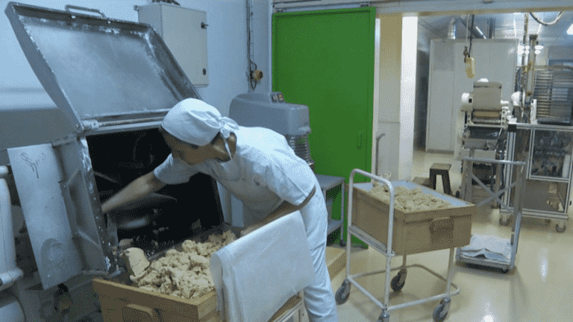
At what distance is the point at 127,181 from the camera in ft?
6.72

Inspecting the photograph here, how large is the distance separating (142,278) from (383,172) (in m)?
4.23

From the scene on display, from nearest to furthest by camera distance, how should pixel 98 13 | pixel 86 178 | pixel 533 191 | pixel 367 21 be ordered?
pixel 86 178, pixel 98 13, pixel 367 21, pixel 533 191

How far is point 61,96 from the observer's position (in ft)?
4.97

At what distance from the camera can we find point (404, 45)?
5156 mm

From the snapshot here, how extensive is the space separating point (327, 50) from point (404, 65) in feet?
6.60

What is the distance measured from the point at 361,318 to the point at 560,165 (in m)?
2.94

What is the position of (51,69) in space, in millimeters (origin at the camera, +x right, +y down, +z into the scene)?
(-828, -321, 1533)

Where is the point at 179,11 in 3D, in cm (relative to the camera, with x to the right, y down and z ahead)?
(-64, -89, 260)

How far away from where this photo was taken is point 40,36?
1.61 m

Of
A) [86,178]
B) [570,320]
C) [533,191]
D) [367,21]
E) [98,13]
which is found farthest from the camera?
[533,191]

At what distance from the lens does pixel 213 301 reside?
127 centimetres

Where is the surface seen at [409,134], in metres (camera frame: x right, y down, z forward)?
(1.67, -0.36, 5.91)

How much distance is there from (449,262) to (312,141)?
1639mm

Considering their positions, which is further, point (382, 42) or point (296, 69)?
point (382, 42)

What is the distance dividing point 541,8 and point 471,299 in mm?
2130

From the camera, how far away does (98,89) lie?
1.71 meters

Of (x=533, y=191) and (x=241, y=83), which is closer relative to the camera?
(x=241, y=83)

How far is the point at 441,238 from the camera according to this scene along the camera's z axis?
2469 mm

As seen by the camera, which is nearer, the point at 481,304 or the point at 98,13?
the point at 98,13

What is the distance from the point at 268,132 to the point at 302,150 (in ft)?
4.12

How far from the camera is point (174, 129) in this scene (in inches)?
61.9

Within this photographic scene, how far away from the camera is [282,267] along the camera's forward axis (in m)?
1.40
